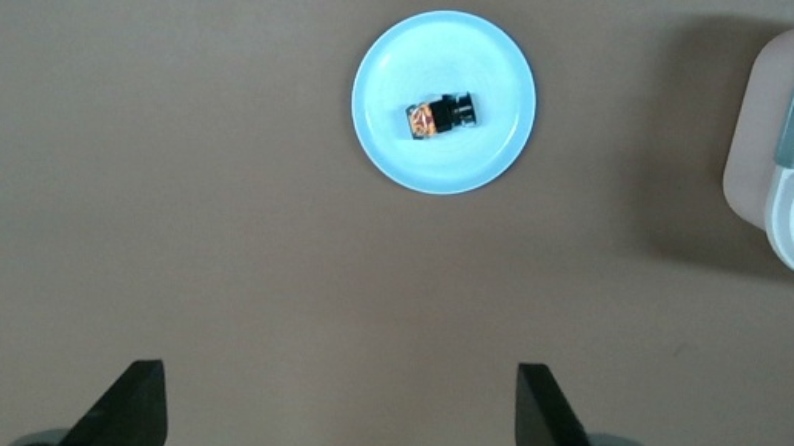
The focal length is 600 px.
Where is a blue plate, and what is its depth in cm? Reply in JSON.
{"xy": [440, 53], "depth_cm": 60.7}
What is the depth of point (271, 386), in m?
0.689
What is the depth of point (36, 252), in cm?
68.5
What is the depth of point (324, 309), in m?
0.669
